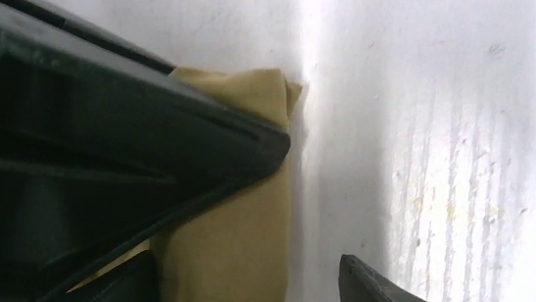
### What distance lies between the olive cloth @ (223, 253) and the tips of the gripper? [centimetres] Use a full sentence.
The olive cloth @ (223, 253) is located 2.4 cm from the end effector's fingertips.

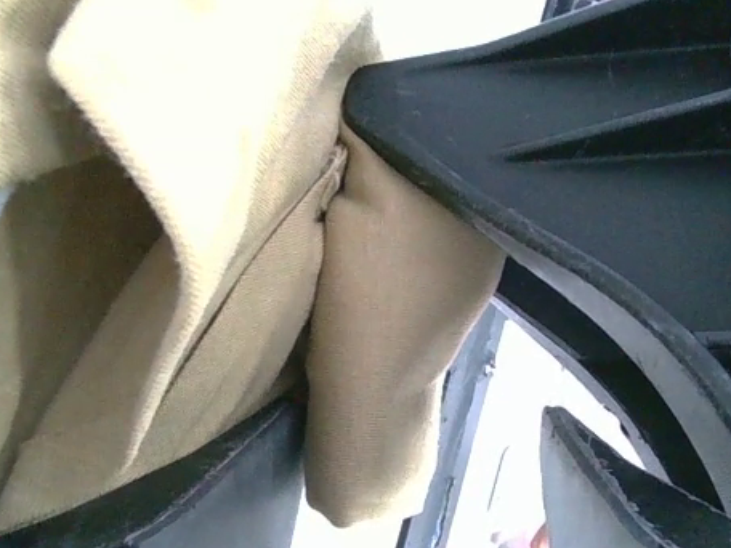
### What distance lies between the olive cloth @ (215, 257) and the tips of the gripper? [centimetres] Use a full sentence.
The olive cloth @ (215, 257) is located 6.8 cm from the end effector's fingertips.

